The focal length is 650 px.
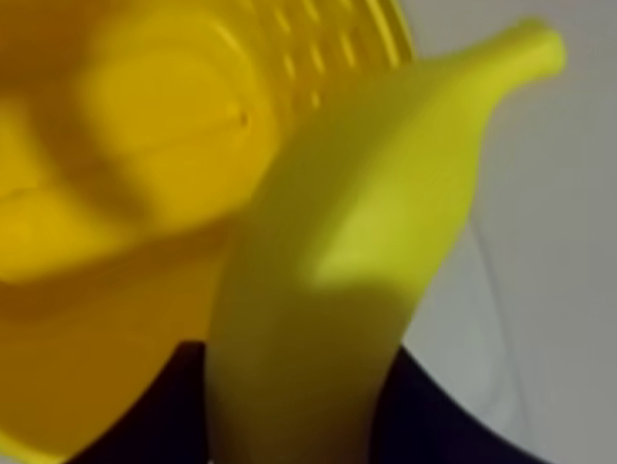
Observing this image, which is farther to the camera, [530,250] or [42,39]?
[530,250]

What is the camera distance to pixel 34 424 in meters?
0.208

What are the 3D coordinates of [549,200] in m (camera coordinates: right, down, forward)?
(0.176, -0.023, 0.450)

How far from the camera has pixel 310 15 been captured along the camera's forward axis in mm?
292

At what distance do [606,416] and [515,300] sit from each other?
0.137m

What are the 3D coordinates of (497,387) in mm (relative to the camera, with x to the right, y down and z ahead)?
(166, 135, 539)

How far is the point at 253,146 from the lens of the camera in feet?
1.155

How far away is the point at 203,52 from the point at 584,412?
0.446m

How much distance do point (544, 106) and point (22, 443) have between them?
1.219 feet

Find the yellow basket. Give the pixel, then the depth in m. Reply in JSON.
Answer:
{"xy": [50, 156], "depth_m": 0.295}

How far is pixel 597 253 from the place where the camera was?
441mm

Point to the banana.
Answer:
[351,255]

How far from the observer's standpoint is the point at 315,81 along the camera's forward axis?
0.319m

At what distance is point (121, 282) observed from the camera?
32.3 cm

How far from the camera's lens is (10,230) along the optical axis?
28.7 centimetres

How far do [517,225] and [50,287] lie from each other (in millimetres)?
343

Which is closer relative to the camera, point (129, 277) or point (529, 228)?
point (129, 277)

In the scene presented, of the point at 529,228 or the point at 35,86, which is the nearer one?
the point at 35,86

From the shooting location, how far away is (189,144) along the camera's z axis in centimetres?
33.5
